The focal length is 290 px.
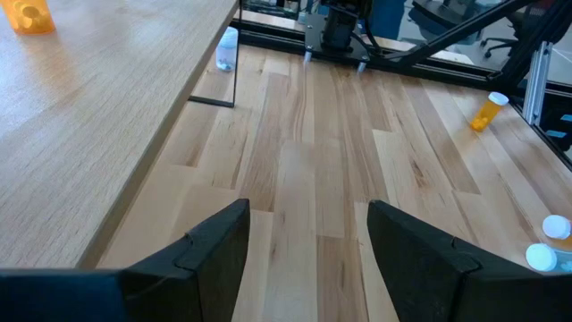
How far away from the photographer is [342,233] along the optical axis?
290 millimetres

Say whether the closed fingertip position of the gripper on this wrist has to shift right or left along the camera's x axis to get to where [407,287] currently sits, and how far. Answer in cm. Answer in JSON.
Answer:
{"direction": "right", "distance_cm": 2.3}

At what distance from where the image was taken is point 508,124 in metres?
0.507

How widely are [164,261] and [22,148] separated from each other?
106 millimetres

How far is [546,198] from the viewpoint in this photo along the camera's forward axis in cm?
38.2

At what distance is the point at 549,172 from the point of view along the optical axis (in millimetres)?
425

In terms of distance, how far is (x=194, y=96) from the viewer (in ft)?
1.341

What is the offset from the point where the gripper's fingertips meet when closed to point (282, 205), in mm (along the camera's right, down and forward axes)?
(-15, 24, 193)

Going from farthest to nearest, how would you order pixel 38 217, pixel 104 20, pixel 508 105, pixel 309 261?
1. pixel 508 105
2. pixel 309 261
3. pixel 104 20
4. pixel 38 217

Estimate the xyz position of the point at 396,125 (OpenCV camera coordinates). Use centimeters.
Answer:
(16.7, -5.8, 44.4)

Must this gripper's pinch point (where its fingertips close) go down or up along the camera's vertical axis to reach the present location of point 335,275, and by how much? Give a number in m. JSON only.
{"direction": "down", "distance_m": 0.081}

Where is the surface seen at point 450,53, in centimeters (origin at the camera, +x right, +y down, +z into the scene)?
(39.2, -26.5, 69.0)

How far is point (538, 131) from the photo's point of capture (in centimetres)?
51.0

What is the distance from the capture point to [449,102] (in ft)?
1.739

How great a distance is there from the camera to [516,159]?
43.4 centimetres

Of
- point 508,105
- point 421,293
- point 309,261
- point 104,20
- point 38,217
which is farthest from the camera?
point 508,105

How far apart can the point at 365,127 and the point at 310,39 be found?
0.787 ft

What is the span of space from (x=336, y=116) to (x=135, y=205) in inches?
11.46

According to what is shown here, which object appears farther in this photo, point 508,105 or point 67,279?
point 508,105

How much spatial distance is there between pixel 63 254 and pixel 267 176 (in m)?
0.240

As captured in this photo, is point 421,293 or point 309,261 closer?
point 421,293

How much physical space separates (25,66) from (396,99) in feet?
1.582

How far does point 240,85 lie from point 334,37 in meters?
0.217

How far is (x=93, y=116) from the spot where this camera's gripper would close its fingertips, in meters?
0.117

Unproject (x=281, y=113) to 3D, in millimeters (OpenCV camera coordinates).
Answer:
(-9, -72, 418)

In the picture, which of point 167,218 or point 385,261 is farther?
point 167,218

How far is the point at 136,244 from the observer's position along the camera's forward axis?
246 millimetres
